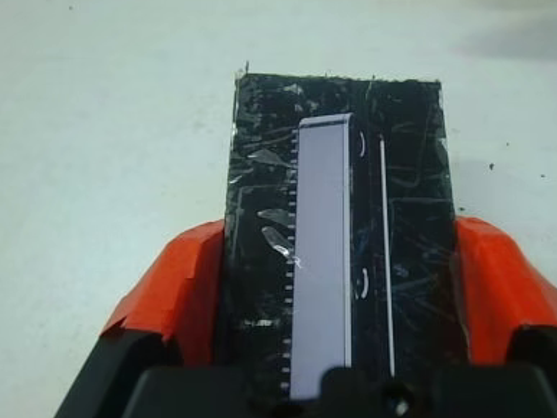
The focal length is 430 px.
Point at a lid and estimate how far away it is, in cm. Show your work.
Pixel: (341, 235)
Endpoints: (225, 236), (455, 246)
Size in pixels = √((455 - 225)² + (246 - 236)²) = 230 px
True size ≈ 5.9 cm
Distance from the camera = focal length · true size / size in pixels = 430 · 5.9 / 230 = 11.0 cm
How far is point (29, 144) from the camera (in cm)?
16.6
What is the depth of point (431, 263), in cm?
10.8
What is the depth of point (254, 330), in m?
0.101
